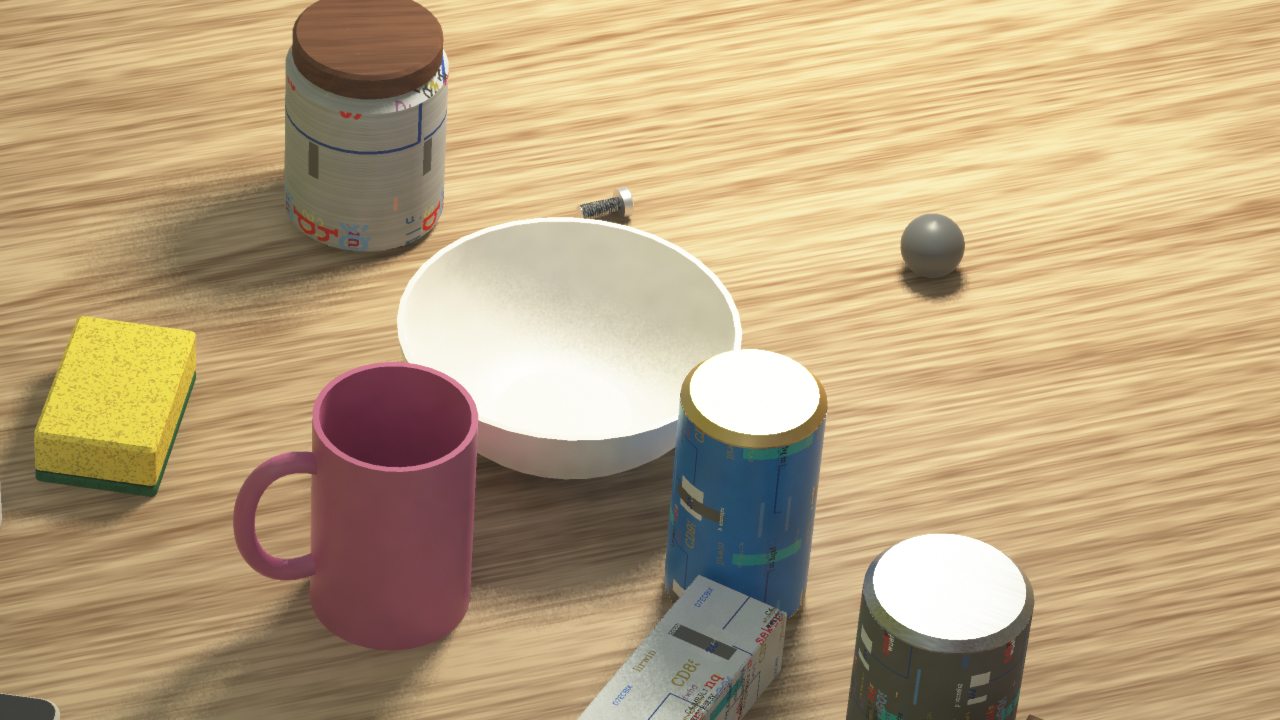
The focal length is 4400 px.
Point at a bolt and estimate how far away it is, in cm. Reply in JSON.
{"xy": [609, 205], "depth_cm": 223.8}
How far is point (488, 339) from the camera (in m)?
2.145
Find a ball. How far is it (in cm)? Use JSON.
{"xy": [932, 245], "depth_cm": 220.2}
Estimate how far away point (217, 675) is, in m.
1.979
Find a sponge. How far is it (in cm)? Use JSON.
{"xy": [115, 406], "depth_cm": 206.8}
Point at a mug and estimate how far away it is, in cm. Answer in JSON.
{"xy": [381, 506], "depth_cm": 194.1}
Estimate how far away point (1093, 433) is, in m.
2.141
